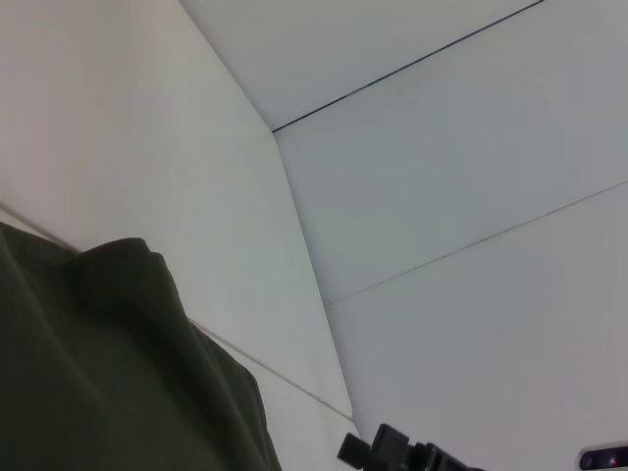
The point at (172, 22) — depth? Answer in centimetres.
about 81.5 cm

How distant is the point at (172, 22) from the point at (255, 177)? Answer in centimetres.
about 24.3 cm

The point at (124, 136) further away than the point at (179, 29)?
no

how far apart the point at (124, 136) and the point at (449, 399)
Answer in centimetres.
about 58.0 cm

What's the camera depth reading for the point at (255, 177)? Answer in centimetres.
about 90.6 cm

